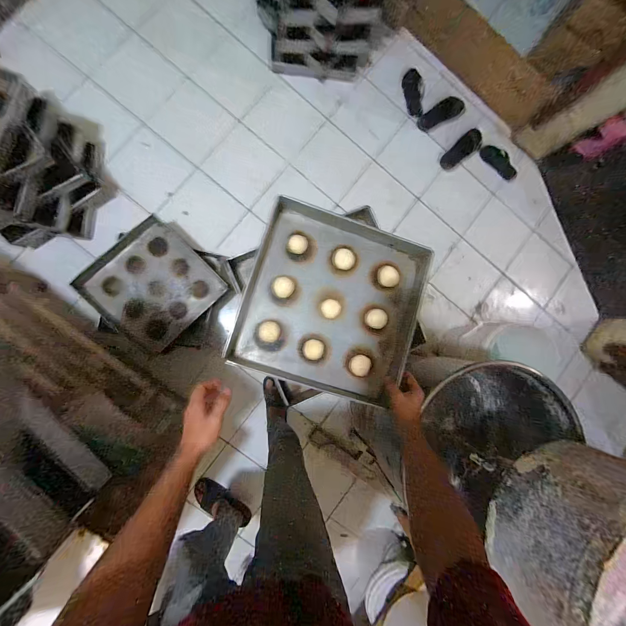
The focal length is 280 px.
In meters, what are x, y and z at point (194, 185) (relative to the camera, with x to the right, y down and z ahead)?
(-0.542, -0.585, 1.294)

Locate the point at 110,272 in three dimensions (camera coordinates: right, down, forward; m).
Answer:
(-0.807, -0.162, 1.122)

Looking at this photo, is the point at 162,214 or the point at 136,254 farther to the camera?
the point at 162,214

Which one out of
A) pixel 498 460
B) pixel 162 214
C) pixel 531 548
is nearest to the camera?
pixel 531 548

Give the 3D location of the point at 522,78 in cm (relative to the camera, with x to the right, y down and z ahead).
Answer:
(105.7, -118.2, 142.2)

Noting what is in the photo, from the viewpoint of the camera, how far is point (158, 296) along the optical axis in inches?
45.43

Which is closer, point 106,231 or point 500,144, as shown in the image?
point 106,231

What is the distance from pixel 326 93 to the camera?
4.462ft

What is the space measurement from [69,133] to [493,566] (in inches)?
70.99

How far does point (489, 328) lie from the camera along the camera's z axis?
47.02 inches

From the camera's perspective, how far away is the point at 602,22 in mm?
1202

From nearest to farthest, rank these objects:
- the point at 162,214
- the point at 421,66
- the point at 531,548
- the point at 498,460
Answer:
the point at 531,548, the point at 498,460, the point at 162,214, the point at 421,66

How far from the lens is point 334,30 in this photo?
1149 mm

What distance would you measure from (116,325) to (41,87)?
3.579ft

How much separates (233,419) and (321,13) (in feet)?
5.67

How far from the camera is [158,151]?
1.27 metres

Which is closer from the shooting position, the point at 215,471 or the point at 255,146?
the point at 215,471

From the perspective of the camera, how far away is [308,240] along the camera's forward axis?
71.7cm

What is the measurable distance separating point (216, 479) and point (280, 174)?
1.43m

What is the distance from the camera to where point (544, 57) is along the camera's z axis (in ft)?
4.79

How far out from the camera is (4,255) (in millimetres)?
1116

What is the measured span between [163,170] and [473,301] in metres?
1.65

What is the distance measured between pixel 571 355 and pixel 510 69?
1518 mm
